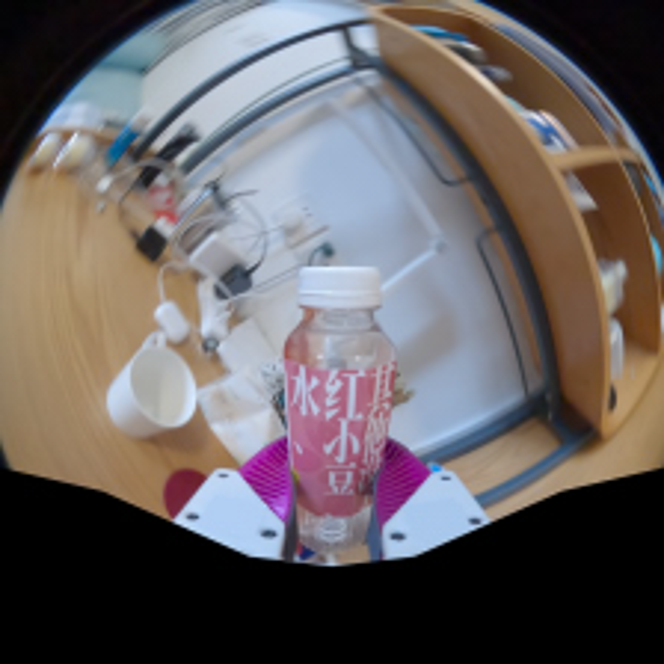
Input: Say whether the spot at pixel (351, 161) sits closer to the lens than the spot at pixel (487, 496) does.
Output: No
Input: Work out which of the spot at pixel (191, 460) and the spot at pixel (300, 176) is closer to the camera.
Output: The spot at pixel (191, 460)
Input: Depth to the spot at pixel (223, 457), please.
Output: 299mm
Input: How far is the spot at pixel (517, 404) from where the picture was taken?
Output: 437mm
